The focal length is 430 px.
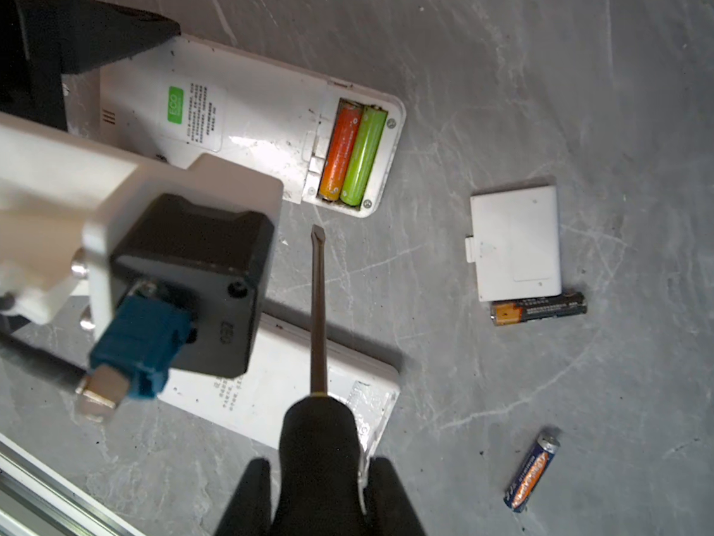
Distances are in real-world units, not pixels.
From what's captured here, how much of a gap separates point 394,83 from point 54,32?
13.8 cm

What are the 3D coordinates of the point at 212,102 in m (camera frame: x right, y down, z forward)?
(-0.068, -0.072, 0.188)

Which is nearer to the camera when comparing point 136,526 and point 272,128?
point 272,128

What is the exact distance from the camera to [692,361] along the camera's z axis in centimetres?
23.2

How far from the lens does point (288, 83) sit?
185mm

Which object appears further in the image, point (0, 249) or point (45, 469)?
point (45, 469)

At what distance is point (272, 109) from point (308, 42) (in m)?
0.037

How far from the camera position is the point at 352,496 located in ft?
0.262

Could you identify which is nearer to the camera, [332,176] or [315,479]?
[315,479]

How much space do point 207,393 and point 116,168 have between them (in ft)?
0.509

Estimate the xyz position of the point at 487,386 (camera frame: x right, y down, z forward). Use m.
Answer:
(0.067, 0.057, 0.238)

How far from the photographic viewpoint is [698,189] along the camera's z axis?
21.0cm

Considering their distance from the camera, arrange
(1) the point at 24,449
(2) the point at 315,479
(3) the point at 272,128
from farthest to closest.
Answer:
1. (1) the point at 24,449
2. (3) the point at 272,128
3. (2) the point at 315,479

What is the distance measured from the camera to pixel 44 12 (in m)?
0.103

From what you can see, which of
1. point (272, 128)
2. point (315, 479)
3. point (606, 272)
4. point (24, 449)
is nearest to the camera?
point (315, 479)

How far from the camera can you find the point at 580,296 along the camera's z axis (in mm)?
216

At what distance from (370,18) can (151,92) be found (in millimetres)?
109

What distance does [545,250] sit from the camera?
0.212 metres

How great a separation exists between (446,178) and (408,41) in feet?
0.204

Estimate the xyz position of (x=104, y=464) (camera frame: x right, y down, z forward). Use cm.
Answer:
(-15.6, 11.2, 25.8)

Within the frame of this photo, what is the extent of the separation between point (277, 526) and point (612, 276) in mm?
204

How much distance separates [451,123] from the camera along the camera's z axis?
203mm

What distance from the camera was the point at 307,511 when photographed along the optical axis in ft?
0.246
